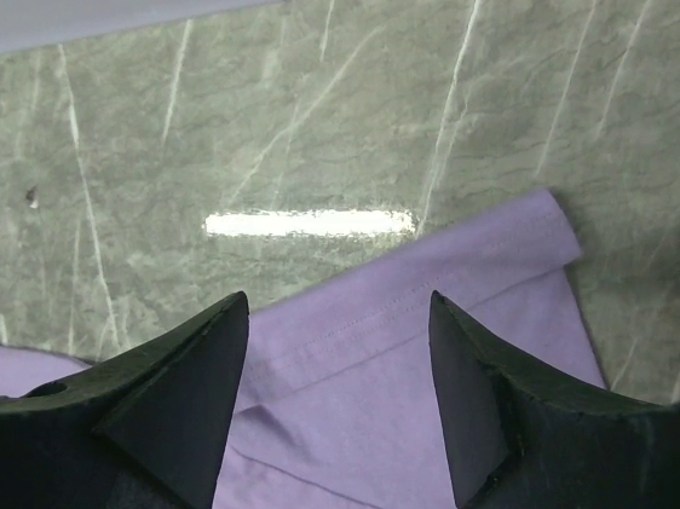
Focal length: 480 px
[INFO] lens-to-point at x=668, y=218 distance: 178mm
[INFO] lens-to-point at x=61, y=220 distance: 294mm
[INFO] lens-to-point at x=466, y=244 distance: 207mm
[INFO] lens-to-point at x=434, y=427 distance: 221mm
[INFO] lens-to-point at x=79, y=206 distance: 288mm
